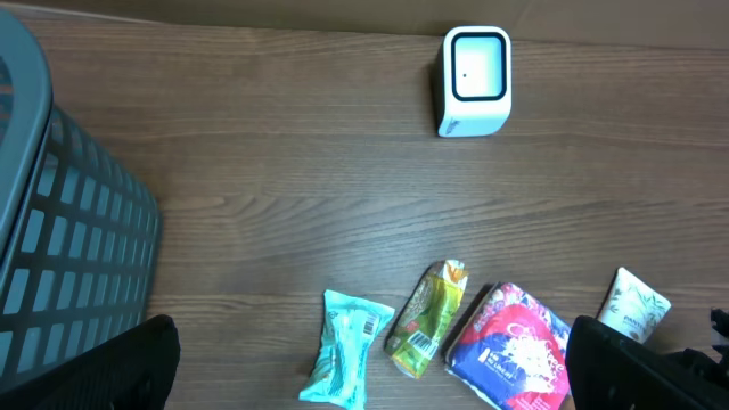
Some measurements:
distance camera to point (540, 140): 21.2 inches
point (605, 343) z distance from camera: 3.1 inches
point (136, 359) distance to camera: 3.0 inches
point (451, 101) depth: 18.4 inches
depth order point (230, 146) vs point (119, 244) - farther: Point (230, 146)
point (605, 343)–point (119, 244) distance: 15.2 inches
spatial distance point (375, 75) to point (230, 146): 9.0 inches
